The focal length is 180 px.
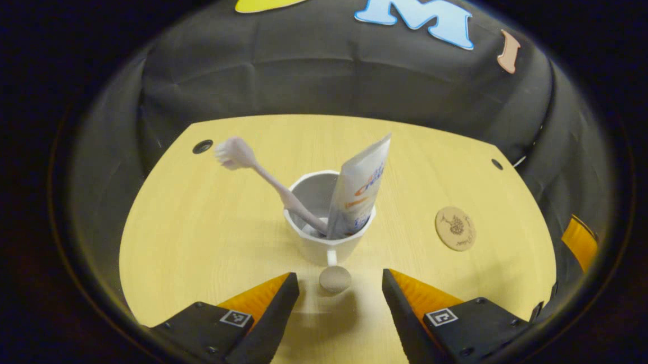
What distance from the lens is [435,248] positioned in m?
0.237

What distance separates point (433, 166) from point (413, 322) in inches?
16.19

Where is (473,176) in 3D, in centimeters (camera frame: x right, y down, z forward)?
(40.9, -2.7, 37.0)

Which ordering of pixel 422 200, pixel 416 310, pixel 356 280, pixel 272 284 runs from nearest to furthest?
pixel 416 310 < pixel 272 284 < pixel 356 280 < pixel 422 200

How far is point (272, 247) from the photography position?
0.240 m

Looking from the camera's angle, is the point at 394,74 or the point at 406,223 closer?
the point at 406,223

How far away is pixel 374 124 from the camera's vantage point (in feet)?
1.603

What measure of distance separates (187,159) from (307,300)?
453mm

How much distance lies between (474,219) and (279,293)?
1.269 feet

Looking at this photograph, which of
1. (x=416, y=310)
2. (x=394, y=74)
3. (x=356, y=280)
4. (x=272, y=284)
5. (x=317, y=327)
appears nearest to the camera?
(x=416, y=310)

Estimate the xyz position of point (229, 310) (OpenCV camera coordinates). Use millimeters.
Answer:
(-54, 77, 63)

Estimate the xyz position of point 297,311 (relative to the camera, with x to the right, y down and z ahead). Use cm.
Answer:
(-4.0, 18.8, 17.3)

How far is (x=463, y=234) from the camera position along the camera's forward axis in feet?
0.810

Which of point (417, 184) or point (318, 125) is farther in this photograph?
point (318, 125)

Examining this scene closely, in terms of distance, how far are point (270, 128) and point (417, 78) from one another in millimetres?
482

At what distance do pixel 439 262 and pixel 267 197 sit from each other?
1.035ft

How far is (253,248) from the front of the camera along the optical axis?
23.7cm

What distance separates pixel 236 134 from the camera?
437 millimetres

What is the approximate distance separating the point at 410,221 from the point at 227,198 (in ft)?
1.076

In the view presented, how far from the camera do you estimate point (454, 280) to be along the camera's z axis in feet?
0.624

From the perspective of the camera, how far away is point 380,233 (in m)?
0.260

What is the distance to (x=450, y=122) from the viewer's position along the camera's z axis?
521 mm

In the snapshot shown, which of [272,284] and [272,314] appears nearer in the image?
[272,314]
